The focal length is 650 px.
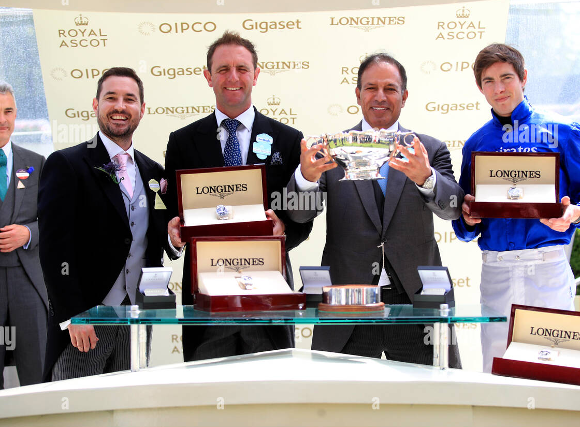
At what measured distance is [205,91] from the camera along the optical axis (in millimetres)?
4914

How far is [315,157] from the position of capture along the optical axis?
3.00m

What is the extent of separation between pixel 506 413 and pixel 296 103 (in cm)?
317

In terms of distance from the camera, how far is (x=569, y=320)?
238 cm

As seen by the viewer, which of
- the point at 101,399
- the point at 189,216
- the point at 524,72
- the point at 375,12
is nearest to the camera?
the point at 101,399

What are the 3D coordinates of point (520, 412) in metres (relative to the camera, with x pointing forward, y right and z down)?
(2.20, 0.79, 0.68)

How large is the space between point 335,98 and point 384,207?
5.52 feet

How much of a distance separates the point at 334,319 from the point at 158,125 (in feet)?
10.00

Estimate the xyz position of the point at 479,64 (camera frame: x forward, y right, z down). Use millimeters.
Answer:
(3399, 992, -778)

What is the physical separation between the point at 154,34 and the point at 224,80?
156 centimetres

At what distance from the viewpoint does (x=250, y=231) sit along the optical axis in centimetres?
284

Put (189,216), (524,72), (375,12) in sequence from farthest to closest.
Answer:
(375,12), (524,72), (189,216)

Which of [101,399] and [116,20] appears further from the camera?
[116,20]

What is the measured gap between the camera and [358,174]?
2754mm

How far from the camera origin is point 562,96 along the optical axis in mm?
5033

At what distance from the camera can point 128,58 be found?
4.86 m

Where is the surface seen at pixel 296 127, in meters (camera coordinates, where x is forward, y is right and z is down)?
(4.92, 0.05, -0.65)

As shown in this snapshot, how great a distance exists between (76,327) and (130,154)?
1007 millimetres

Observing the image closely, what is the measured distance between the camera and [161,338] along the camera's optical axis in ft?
16.3

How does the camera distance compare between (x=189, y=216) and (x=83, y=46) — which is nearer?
(x=189, y=216)

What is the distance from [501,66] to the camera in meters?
3.32

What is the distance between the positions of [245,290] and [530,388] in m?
1.06

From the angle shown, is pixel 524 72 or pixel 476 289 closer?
pixel 524 72
